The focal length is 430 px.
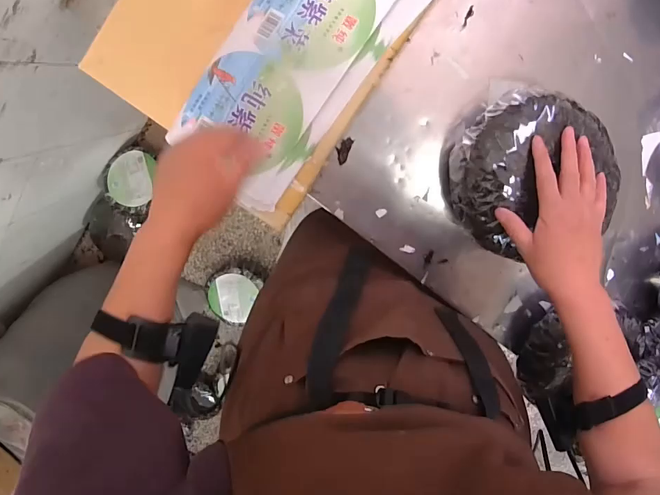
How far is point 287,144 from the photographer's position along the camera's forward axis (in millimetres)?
456

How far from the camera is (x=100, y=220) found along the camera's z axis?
1.169 meters

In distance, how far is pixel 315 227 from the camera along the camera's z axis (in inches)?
26.43

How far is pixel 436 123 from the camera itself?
48.4 cm

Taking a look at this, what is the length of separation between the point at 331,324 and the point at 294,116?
223 millimetres

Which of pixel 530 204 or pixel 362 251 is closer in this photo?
pixel 530 204

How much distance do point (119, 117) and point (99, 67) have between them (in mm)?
563

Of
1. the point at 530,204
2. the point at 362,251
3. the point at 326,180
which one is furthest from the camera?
the point at 362,251

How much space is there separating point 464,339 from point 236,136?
0.301m

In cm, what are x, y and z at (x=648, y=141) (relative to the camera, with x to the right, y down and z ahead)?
(46.0, -13.3, 47.5)

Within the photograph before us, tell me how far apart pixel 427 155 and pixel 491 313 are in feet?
0.801

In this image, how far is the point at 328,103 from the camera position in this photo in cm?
44.3

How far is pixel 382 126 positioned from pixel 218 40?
22.0 centimetres

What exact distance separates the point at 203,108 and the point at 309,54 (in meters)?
0.132

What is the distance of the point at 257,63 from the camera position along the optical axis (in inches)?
16.48

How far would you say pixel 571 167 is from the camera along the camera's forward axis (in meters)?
0.365

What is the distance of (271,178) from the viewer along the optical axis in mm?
472

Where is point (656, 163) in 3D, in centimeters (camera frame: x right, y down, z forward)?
(48.4, -10.5, 48.8)

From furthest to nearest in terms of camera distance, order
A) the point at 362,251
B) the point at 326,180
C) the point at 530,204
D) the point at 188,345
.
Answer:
1. the point at 362,251
2. the point at 326,180
3. the point at 530,204
4. the point at 188,345

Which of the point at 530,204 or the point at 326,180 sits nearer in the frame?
the point at 530,204

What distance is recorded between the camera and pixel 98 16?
0.445m

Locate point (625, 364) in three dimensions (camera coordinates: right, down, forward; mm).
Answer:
(264, 114, 308)
